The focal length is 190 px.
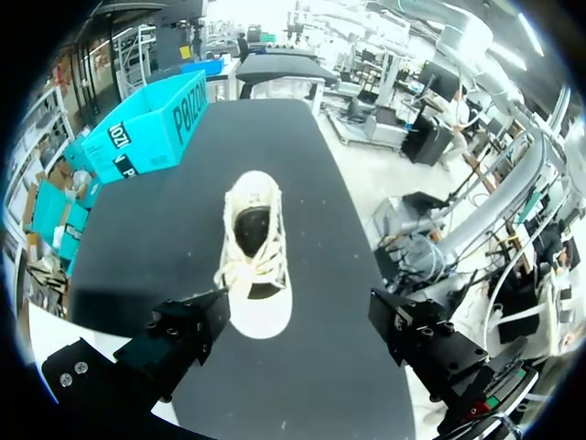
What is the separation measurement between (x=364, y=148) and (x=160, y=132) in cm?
203.7

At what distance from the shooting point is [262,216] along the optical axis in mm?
246

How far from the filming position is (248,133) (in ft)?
1.601

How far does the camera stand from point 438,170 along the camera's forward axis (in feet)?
6.833

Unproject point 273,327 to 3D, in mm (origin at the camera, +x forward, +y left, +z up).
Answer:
(220, 31, -130)

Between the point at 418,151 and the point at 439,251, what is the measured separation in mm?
1544

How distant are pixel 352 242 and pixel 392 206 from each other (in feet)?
2.701

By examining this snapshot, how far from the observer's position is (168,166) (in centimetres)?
37.3

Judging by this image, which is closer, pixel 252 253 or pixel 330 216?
pixel 252 253

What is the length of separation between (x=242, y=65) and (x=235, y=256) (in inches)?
62.53

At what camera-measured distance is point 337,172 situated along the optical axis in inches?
17.55

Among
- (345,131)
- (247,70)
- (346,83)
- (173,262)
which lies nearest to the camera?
(173,262)

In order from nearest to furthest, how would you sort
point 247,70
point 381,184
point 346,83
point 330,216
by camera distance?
point 330,216
point 247,70
point 381,184
point 346,83

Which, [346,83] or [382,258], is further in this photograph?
[346,83]

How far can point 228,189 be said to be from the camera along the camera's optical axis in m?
0.366

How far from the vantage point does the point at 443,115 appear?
1737 millimetres

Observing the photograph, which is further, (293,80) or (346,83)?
(346,83)

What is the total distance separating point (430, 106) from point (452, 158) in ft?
4.471

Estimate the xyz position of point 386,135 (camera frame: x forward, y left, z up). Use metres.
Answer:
(1.799, -0.970, 0.982)

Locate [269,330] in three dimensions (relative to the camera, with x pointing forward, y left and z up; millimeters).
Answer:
(218, 36, -133)

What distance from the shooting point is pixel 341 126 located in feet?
6.430

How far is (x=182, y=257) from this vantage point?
277 mm

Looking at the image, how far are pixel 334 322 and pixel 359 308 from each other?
0.048 meters
